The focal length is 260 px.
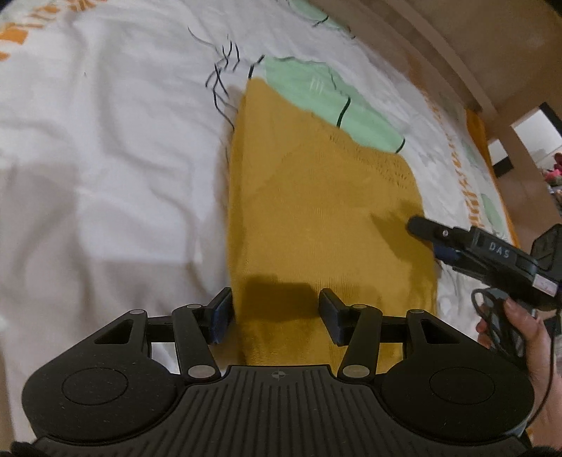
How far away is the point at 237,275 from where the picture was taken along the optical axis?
0.15 metres

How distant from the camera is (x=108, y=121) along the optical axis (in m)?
0.14

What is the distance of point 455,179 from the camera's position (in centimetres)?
47.4

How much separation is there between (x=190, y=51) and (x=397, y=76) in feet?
2.10

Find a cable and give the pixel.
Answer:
[509,334]

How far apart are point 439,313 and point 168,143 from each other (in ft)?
1.03

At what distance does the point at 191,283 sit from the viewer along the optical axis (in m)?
0.14

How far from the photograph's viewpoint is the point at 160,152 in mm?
160

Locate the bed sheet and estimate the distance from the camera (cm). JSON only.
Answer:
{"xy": [105, 148], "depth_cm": 13.8}

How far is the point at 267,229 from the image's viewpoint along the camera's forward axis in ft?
0.52

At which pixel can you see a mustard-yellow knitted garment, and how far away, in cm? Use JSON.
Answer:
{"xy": [316, 218], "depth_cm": 18.0}

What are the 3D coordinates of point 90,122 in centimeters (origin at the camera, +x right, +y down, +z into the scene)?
(-13.2, -8.0, 13.6)

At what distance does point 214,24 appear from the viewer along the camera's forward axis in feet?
0.91

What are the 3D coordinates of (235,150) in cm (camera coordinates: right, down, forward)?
(-3.0, -6.0, 17.7)

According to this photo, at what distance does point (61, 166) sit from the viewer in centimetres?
11.9

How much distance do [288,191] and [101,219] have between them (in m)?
0.12

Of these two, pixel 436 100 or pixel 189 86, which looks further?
pixel 436 100

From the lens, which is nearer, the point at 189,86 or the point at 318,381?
the point at 318,381

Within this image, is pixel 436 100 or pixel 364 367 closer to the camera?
pixel 364 367

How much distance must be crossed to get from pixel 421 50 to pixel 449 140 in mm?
603
